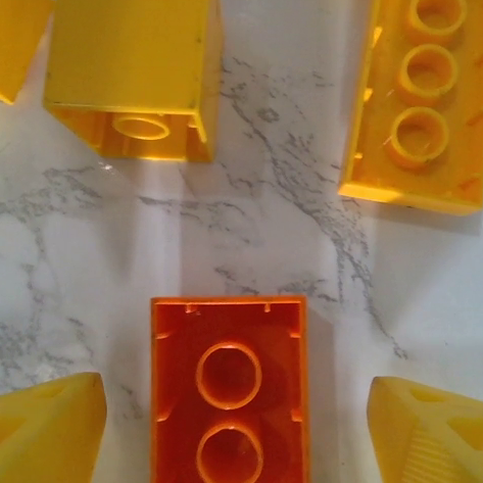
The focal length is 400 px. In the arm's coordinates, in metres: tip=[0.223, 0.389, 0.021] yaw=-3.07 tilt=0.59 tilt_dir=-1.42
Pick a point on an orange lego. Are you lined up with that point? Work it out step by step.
Orange lego: pixel (229, 378)
Where the gripper would land: (237, 396)
Error right in the image ≈ -0.002 m
Error up in the image ≈ 0.005 m
Image right, in the arm's axes = (cos(yaw), sin(yaw)) = (cos(-3.07), sin(-3.07)) = (-0.997, -0.072)
Image up, in the arm's axes = (-sin(yaw), cos(yaw)) = (0.072, -0.997)
Move = error right × image right + error up × image up = -0.002 × (-0.997, -0.072) + 0.005 × (0.072, -0.997) = (0.002, -0.005) m
Goal = tip + move = (0.223, 0.389) + (0.002, -0.005) = (0.225, 0.384) m
Distance to move = √(0.002² + (-0.005)²) = 0.005 m
Lined up (within 0.02 m)? 0.005 < 0.02, so yes
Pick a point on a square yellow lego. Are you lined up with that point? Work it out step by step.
Square yellow lego: pixel (134, 71)
Where the gripper would land: (237, 396)
Error right in the image ≈ -0.019 m
Error up in the image ≈ 0.067 m
Image right, in the arm's axes = (cos(yaw), sin(yaw)) = (cos(-3.07), sin(-3.07)) = (-0.997, -0.072)
Image up, in the arm's axes = (-sin(yaw), cos(yaw)) = (0.072, -0.997)
Move = error right × image right + error up × image up = -0.019 × (-0.997, -0.072) + 0.067 × (0.072, -0.997) = (0.024, -0.065) m
Goal = tip + move = (0.223, 0.389) + (0.024, -0.065) = (0.247, 0.324) m
Distance to move = √(0.024² + (-0.065)²) = 0.069 m
Lined up (within 0.02 m)? 0.069 ≥ 0.02, so no
